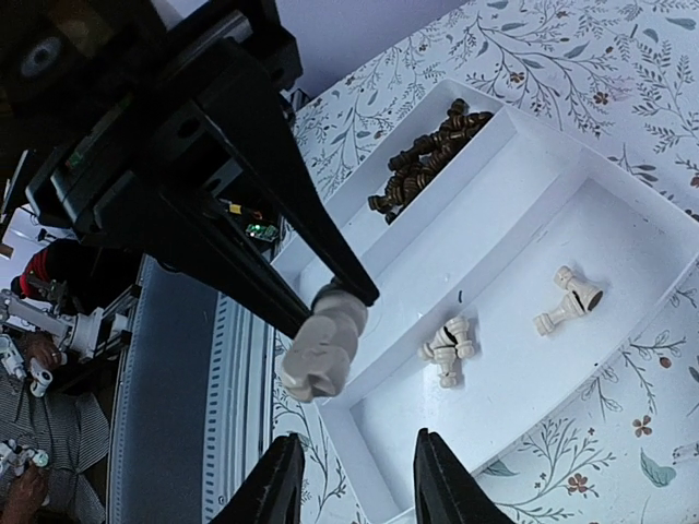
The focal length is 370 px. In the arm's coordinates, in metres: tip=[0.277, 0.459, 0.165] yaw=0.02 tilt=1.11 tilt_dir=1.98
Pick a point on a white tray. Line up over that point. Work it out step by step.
White tray: pixel (593, 226)
Spot straight below the gripper: (505, 441)
Offset right in the image ≈ 0.087 m
Offset up in the image ≈ 0.121 m
Image right, in the arm's axes = (cos(yaw), sin(yaw)) = (cos(0.02), sin(0.02)) = (1.000, 0.020)
Image up, in the arm's axes = (-sin(yaw), cos(yaw)) = (-0.020, 1.000)
Move = offset right * image right + offset up * image up = 0.087 * (1.000, 0.020) + 0.121 * (-0.020, 1.000) = (0.085, 0.123) m
Target = tip + move = (0.277, 0.459) + (0.085, 0.123) = (0.362, 0.582) m
Length of the move = sqrt(0.085^2 + 0.123^2) = 0.150 m
Lined up before moving (within 0.02 m)? 0.150 >= 0.02, so no
